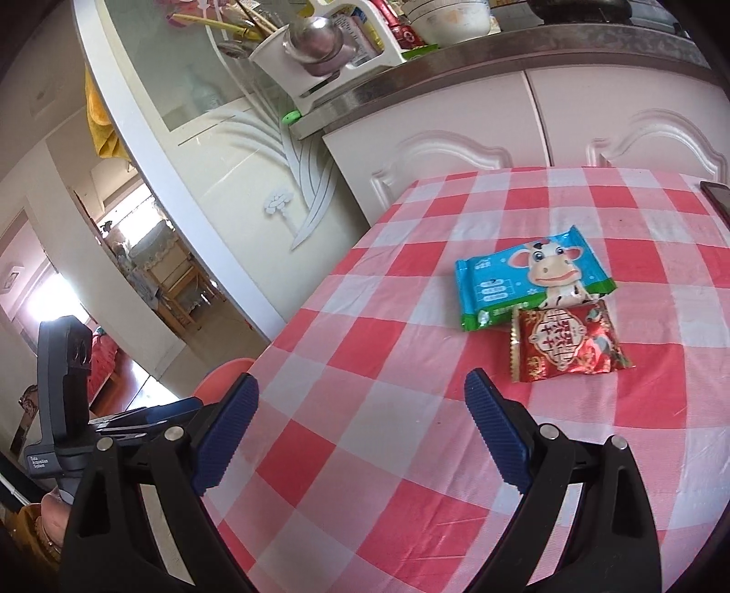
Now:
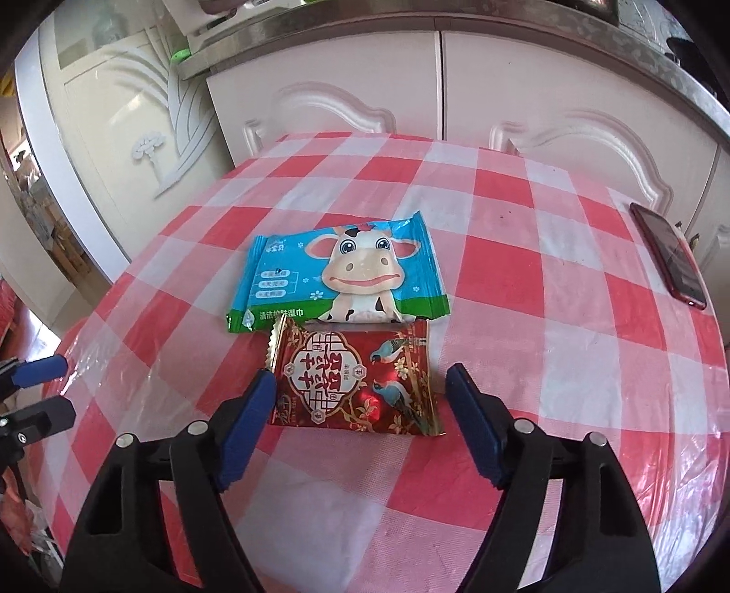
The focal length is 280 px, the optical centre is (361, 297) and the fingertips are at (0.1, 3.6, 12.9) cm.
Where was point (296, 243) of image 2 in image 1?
[499, 260]
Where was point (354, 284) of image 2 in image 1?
[554, 280]
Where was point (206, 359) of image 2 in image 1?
[442, 360]
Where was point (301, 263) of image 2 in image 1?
[508, 273]
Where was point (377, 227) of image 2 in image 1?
[551, 241]
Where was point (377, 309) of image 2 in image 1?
[575, 293]
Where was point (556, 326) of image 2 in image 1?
[677, 287]
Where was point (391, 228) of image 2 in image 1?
[559, 240]
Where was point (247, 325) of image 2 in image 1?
[483, 322]
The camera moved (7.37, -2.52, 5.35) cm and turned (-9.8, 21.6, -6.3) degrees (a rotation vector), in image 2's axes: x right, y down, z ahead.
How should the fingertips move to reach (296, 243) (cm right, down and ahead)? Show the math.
Match in image 1: (499, 260)
Lens distortion: too large to triangulate
Estimated depth ≈ 16.7 cm
Right of the camera = (x - centre x) · depth / focal length = (296 - 361) · 16.7 / 280 = -3.9 cm
Down from the camera = (y - centre y) · depth / focal length = (243 - 297) · 16.7 / 280 = -3.2 cm
From the fingertips = (right, down, depth) - fingertips = (-3.9, -3.2, 16.7) - (0.1, 3.6, 12.9) = (-4.0, -6.8, 3.8) cm
If I closed now, would that point be between the fingertips? no
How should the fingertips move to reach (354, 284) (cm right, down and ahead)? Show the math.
Match in image 1: (554, 280)
Lens distortion: too large to triangulate
Estimated depth ≈ 14.5 cm
Right of the camera = (x - centre x) · depth / focal length = (354 - 361) · 14.5 / 280 = -0.4 cm
Down from the camera = (y - centre y) · depth / focal length = (284 - 297) · 14.5 / 280 = -0.7 cm
From the fingertips = (right, down, depth) - fingertips = (-0.4, -0.7, 14.5) - (0.1, 3.6, 12.9) = (-0.5, -4.3, 1.6) cm
If I closed now, would that point be between the fingertips? no
